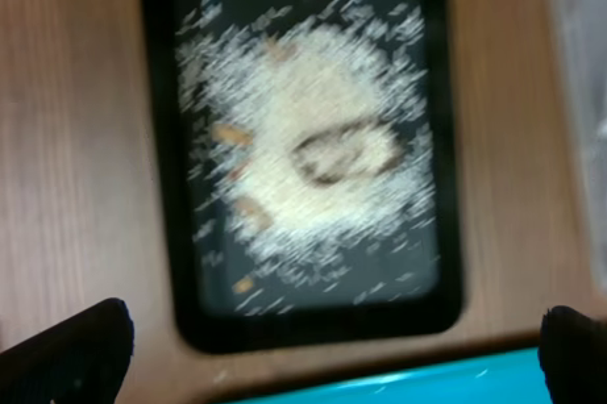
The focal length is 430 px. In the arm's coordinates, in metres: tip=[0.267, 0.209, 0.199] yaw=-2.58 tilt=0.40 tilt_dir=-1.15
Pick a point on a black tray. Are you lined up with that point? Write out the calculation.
Black tray: at (356, 309)
Spot straight below the gripper: (318, 204)
Gap right in the picture ≈ 0.028 m
Gap up in the picture ≈ -0.076 m
Picture right, in the arm's axes = (cos(yaw), sin(yaw)) = (cos(-2.58), sin(-2.58)) = (-0.846, -0.533)
Picture up, in the arm's axes = (-sin(yaw), cos(yaw)) = (0.533, -0.846)
Move = gap right * picture right + gap up * picture up = 0.028 * (-0.846, -0.533) + (-0.076) * (0.533, -0.846) = (-0.064, 0.049) m
Target = tip + move = (0.267, 0.209) + (-0.064, 0.049) = (0.203, 0.258) m
Length of the move = sqrt((-0.064)^2 + 0.049^2) = 0.081 m
Lined up (within 0.02 m)? 0.081 >= 0.02, so no
